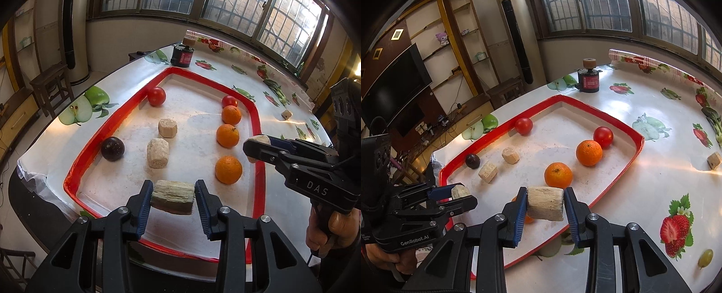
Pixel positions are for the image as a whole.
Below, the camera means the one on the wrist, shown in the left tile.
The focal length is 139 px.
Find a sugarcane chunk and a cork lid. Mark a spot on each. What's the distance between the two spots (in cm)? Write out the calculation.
Sugarcane chunk: pixel (173, 199), depth: about 10.1 cm
Cork lid: pixel (188, 41), depth: about 29.3 cm
Gap in the image plane: about 32.7 cm
Depth gap = 29.3 - 10.1 = 19.2 cm
Total distance = sqrt(gap in the image plane^2 + depth gap^2) = sqrt(32.7^2 + 19.2^2) = 37.9 cm
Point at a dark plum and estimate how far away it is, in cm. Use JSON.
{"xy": [112, 148], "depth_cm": 14.1}
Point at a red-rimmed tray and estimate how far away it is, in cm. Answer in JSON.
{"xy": [256, 126], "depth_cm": 22.6}
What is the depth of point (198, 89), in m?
0.287
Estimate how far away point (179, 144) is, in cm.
18.8
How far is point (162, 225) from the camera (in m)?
0.125
